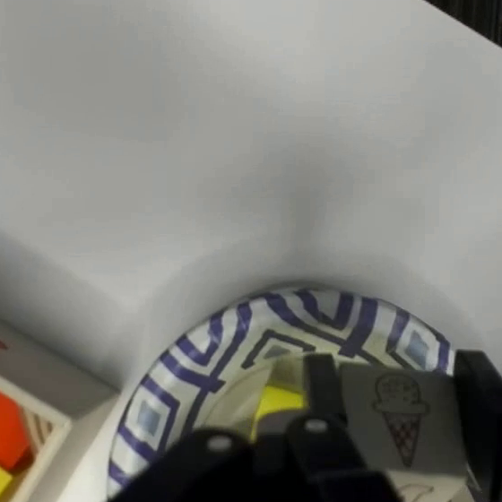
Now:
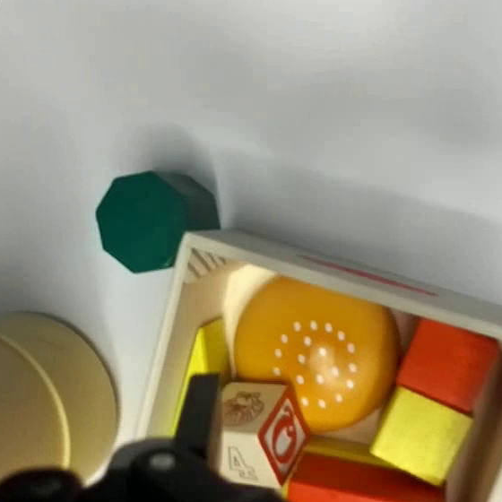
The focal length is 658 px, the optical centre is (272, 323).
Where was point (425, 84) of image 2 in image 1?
[70, 150]
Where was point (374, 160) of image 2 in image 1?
[7, 205]
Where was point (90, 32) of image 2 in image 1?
out of view
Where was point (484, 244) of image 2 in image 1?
[91, 312]
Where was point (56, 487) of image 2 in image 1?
on the gripper
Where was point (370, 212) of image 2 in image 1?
out of view
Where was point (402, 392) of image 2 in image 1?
out of view
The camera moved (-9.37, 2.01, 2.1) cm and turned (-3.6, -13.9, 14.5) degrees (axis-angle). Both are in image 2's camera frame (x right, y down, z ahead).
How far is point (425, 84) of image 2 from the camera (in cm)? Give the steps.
In image 1: (70, 150)
Lens distortion: small
Without the rotation = (70, 150) rotated by (3.6, 13.9, -14.5) degrees = (192, 150)
Disparity in x = 192 - 425 = -233 px
Pixels from centre = 192 - 272 = -80 px
Depth = (focal length * move right - pixels from centre * move ahead) / disparity = (658 * (-9.37) - (-80) * 2.1) / (-233) = (-6165.46 - (-168)) / (-233) = -5997.46 / (-233) = 25.7 cm
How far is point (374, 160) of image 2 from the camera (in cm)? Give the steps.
In image 1: (7, 205)
Lens distortion: small
Without the rotation = (7, 205) rotated by (3.6, 13.9, -14.5) degrees = (152, 219)
Disparity in x = 152 - 374 = -222 px
Pixels from centre = 152 - 272 = -120 px
Depth = (focal length * move right - pixels from centre * move ahead) / disparity = (658 * (-9.37) - (-120) * 2.1) / (-222) = (-6165.46 - (-252)) / (-222) = -5913.46 / (-222) = 26.6 cm
